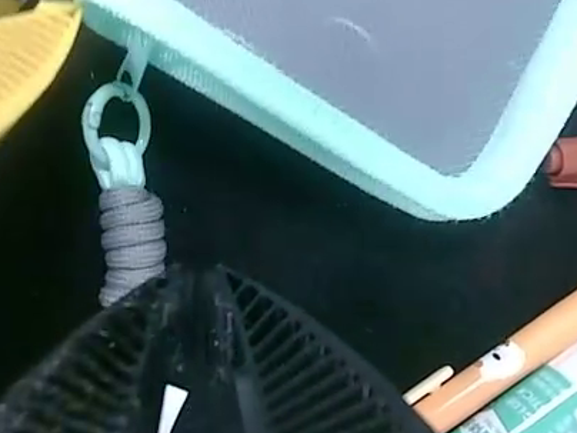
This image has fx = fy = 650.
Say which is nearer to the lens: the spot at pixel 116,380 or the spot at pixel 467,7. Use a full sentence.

Checking the spot at pixel 116,380 against the spot at pixel 467,7, the one with less depth is the spot at pixel 116,380.

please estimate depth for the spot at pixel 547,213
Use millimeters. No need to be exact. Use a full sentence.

The estimated depth of the spot at pixel 547,213 from the camera is 195 mm.

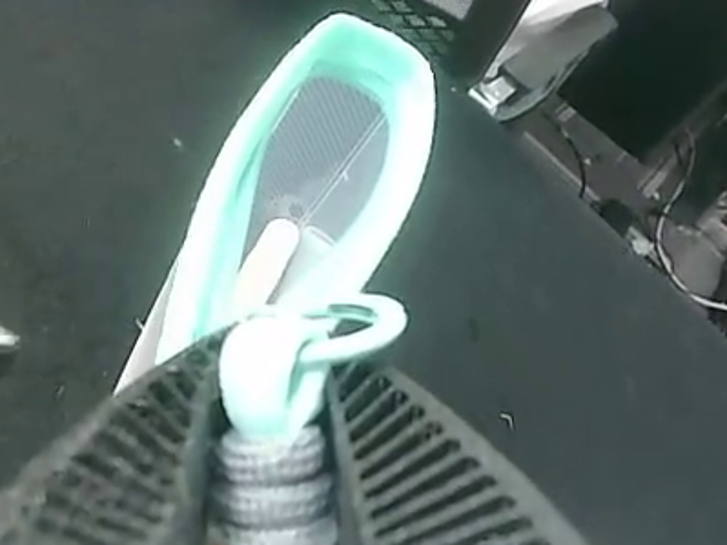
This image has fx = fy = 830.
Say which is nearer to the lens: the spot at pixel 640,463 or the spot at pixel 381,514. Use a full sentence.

Checking the spot at pixel 640,463 against the spot at pixel 381,514, the one with less depth is the spot at pixel 381,514.

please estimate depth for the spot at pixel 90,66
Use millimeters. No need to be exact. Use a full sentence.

The estimated depth of the spot at pixel 90,66 from the camera is 425 mm.

